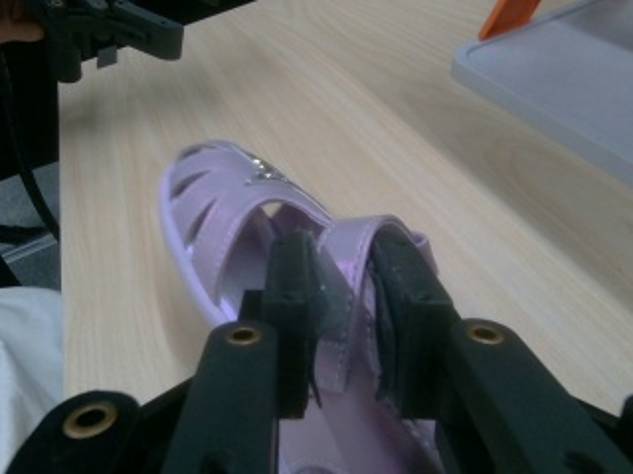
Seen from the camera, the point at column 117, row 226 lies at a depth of 252 millimeters.
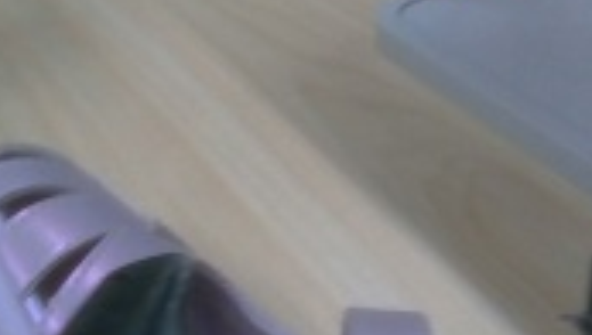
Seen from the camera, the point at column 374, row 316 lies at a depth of 119 millimeters.
